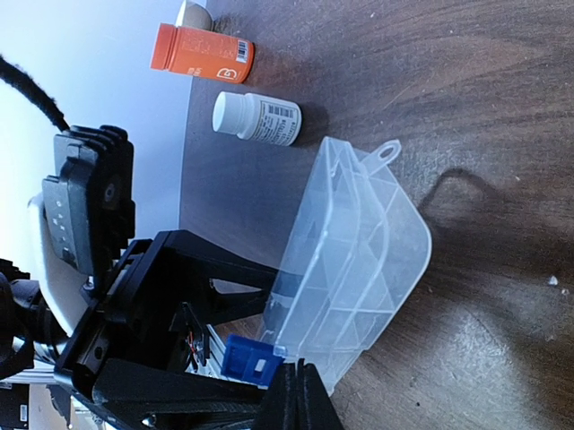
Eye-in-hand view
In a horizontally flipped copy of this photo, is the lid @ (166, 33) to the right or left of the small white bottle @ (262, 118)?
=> Right
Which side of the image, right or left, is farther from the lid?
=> Right
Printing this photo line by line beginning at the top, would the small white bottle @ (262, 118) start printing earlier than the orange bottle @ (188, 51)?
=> No
